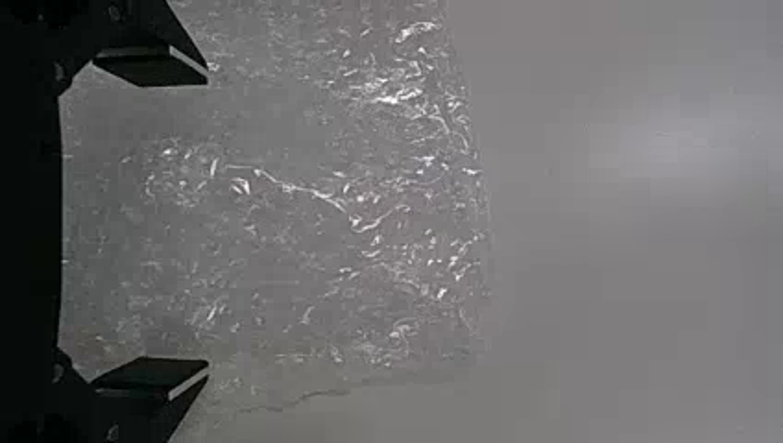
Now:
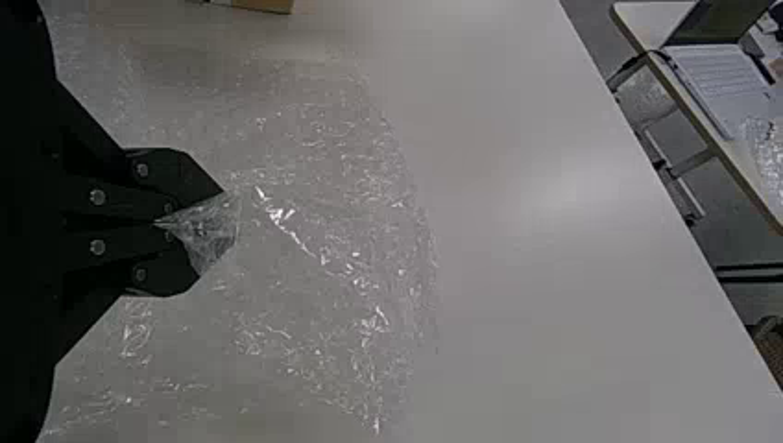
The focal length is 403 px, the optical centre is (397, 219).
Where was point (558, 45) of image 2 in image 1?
out of view
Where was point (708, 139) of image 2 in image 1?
out of view
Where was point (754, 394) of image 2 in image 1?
out of view
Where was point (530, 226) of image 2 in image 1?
[664, 202]
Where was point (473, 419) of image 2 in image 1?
out of view
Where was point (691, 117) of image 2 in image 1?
out of view
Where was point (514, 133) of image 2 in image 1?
[651, 67]
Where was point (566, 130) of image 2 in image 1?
[728, 64]
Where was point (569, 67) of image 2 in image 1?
out of view
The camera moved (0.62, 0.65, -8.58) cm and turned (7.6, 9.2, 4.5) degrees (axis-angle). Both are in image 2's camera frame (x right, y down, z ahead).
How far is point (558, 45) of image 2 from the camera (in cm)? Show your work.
Same point in image 1: out of view, so can't triangulate
Depth by eye ≈ 50.3 cm
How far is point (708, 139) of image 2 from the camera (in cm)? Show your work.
Same point in image 1: out of view, so can't triangulate
Depth by eye ≈ 81.7 cm
